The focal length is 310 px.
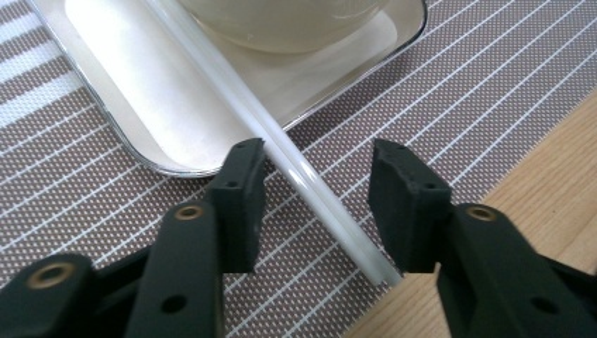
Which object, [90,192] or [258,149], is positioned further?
[90,192]

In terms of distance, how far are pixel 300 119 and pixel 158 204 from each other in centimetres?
6.7

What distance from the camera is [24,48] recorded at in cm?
14.5

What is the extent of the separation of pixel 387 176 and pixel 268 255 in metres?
0.057

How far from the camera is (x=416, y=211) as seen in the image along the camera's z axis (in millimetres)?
74

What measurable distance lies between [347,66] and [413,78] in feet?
0.111

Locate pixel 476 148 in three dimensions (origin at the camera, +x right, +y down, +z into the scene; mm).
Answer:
(81, -9, 139)

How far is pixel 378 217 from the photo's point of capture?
3.78 inches

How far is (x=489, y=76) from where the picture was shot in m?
0.155

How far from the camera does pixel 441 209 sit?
0.241ft

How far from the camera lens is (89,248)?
0.114 m

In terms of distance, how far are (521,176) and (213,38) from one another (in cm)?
15.7

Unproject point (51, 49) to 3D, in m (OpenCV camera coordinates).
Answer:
(-0.119, -0.057, 0.146)

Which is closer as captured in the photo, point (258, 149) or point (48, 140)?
point (258, 149)

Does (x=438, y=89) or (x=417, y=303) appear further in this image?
(x=438, y=89)

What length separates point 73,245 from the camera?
114mm

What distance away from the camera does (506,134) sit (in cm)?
14.3
